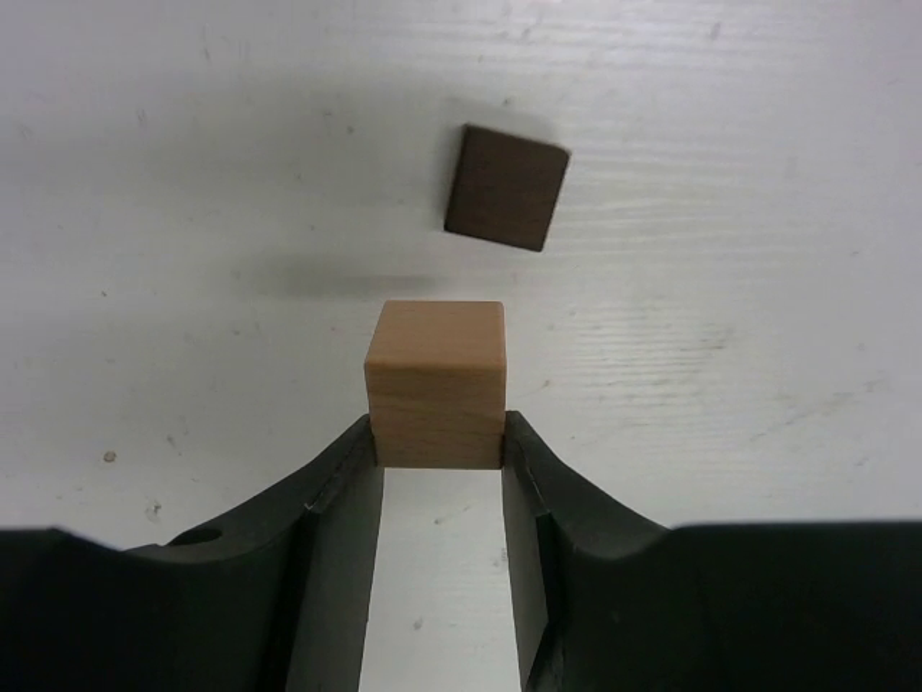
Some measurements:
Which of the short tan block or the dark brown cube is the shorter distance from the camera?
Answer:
short tan block
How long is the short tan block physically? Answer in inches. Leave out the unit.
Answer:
1.7
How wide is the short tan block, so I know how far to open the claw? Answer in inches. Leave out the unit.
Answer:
1.2
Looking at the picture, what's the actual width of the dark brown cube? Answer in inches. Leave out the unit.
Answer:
1.2
